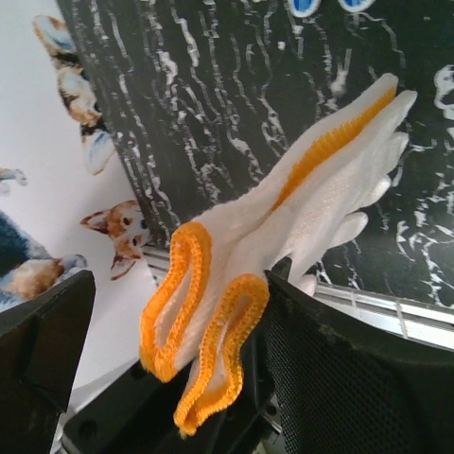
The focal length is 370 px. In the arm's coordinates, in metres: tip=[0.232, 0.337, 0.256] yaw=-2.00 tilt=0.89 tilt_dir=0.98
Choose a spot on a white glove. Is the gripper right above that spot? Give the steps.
White glove: pixel (210, 302)
Where the gripper would land: (438, 115)
Error right in the picture ~ 0.024 m (as if seen from straight overhead; perspective puts the point's pixel left of the landing spot)
Error up in the picture ~ 0.014 m (as if seen from straight overhead; perspective puts the point's pixel below the landing spot)
Picture right, in the arm's axes = (cos(yaw), sin(yaw)) = (cos(-2.00), sin(-2.00)) = (-0.416, -0.909)
Picture up, in the arm's axes = (-sin(yaw), cos(yaw)) = (0.909, -0.416)
Move = error right * picture right + error up * picture up = 0.024 * (-0.416, -0.909) + 0.014 * (0.909, -0.416) = (0.003, -0.028) m
New position = tip + move = (0.232, 0.337) + (0.003, -0.028) = (0.235, 0.309) m
Distance to move = sqrt(0.003**2 + (-0.028)**2) = 0.028 m
Lined up (within 0.02 m)? 0.028 >= 0.02, so no
